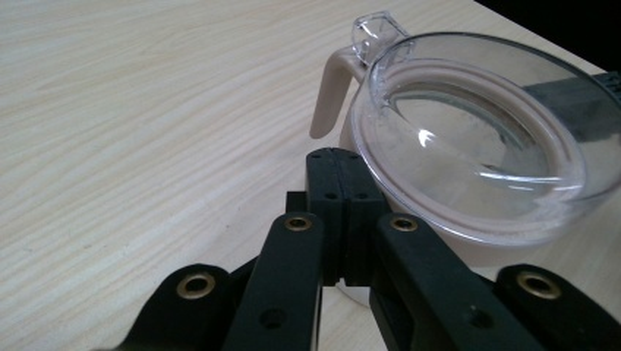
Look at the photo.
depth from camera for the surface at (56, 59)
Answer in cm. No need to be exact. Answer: 24
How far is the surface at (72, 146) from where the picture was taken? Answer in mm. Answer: 197
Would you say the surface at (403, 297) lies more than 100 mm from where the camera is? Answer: No.
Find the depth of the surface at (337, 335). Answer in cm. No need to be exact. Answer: 15
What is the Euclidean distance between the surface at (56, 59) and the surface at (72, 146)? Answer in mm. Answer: 93
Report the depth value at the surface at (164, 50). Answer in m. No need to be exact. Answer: 0.26
